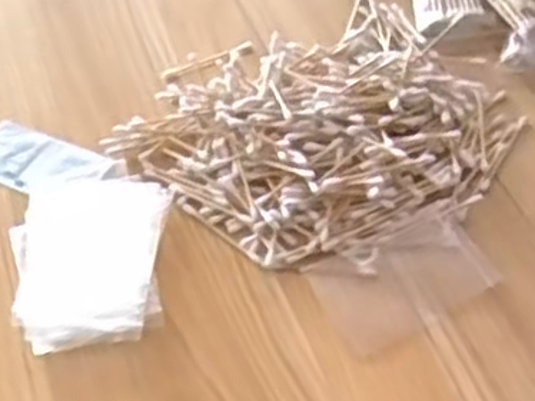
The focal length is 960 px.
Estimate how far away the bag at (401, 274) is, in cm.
58.5
